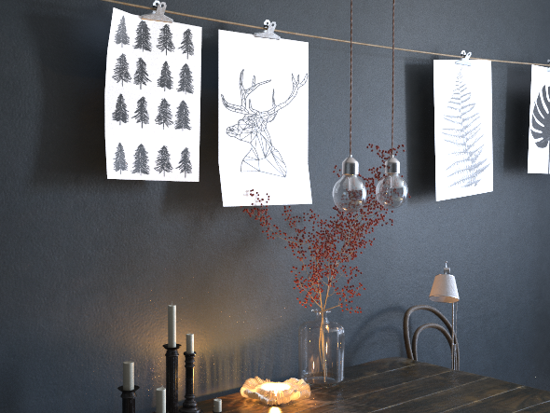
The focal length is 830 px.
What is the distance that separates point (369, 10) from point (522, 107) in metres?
1.30

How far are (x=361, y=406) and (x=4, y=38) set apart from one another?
173 centimetres

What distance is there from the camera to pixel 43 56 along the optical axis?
104 inches

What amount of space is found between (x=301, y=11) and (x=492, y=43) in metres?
1.37

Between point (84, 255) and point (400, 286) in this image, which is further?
point (400, 286)

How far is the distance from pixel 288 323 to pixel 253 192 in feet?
2.08

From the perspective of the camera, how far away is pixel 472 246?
428cm

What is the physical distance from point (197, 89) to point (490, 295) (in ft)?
7.29

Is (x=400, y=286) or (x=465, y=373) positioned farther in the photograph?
(x=400, y=286)

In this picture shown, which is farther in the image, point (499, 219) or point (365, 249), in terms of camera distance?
point (499, 219)

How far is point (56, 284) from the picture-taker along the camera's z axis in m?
2.72

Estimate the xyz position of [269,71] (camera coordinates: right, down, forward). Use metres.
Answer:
(-0.02, -0.52, 3.17)

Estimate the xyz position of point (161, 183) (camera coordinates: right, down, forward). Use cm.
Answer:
(-41, -8, 298)

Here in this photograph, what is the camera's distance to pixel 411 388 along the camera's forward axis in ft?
10.4

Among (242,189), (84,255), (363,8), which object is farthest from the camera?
(363,8)

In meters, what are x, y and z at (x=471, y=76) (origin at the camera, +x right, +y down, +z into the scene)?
(0.95, -0.63, 4.04)

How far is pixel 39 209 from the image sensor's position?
2663mm

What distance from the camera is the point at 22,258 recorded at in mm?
2633

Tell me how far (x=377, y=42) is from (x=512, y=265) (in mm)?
1572

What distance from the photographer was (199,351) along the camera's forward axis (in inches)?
123

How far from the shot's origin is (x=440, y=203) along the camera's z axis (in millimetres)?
4080

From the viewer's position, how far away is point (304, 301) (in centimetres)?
318

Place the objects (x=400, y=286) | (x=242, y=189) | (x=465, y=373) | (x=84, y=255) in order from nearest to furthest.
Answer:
1. (x=84, y=255)
2. (x=242, y=189)
3. (x=465, y=373)
4. (x=400, y=286)
